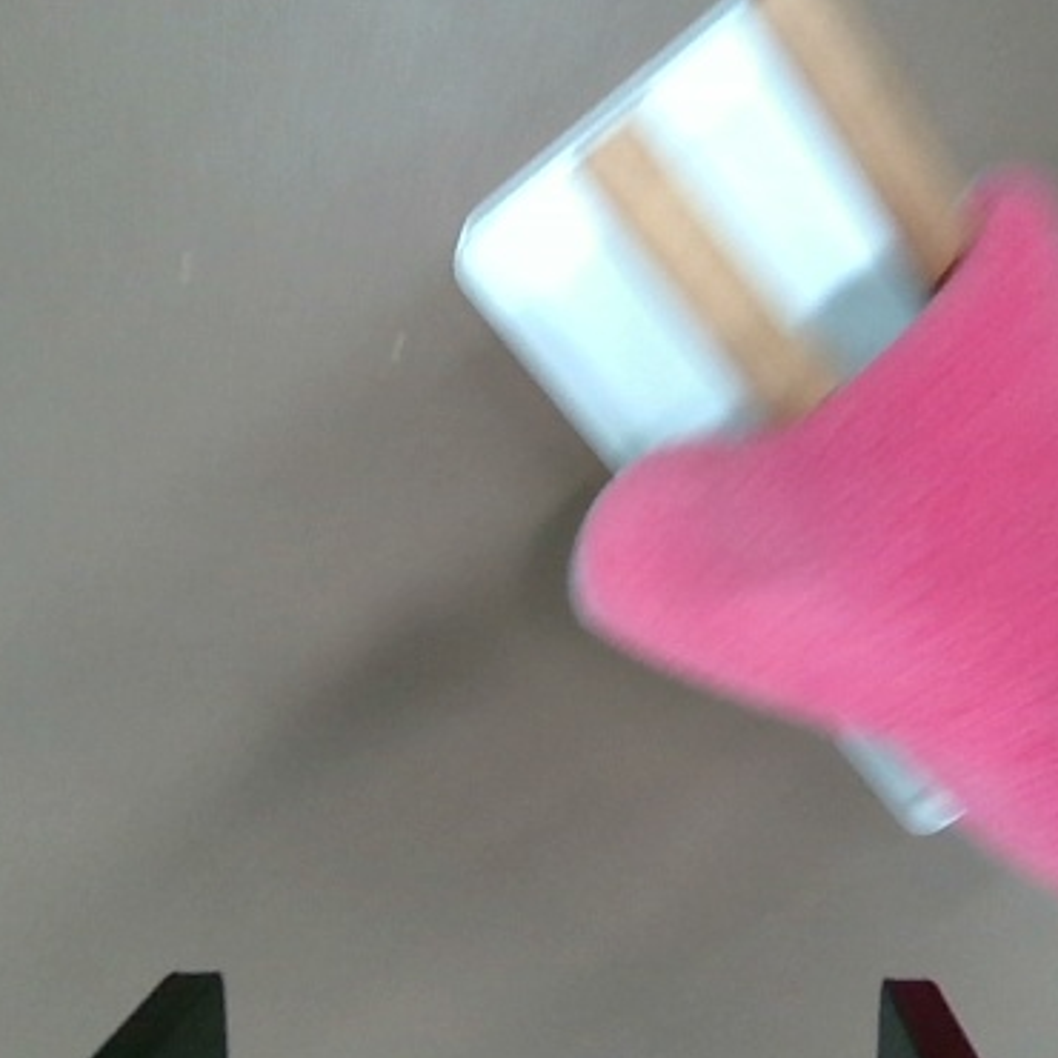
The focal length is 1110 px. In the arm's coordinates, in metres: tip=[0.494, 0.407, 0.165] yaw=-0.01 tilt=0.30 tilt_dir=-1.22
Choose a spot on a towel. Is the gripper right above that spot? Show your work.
Towel: pixel (993, 599)
Going straight down, the gripper lands at: (527, 592)
Error right in the picture ≈ 0.082 m
Error up in the picture ≈ 0.041 m
Picture right, in the arm's axes = (cos(yaw), sin(yaw)) = (cos(-0.01), sin(-0.01)) = (1.000, -0.010)
Picture up, in the arm's axes = (-sin(yaw), cos(yaw)) = (0.010, 1.000)
Move = error right * picture right + error up * picture up = 0.082 * (1.000, -0.010) + 0.041 * (0.010, 1.000) = (0.082, 0.040) m
New position = tip + move = (0.494, 0.407) + (0.082, 0.040) = (0.576, 0.447) m
Distance to move = sqrt(0.082^2 + 0.040^2) = 0.091 m
Lined up (within 0.02 m)? 0.091 >= 0.02, so no
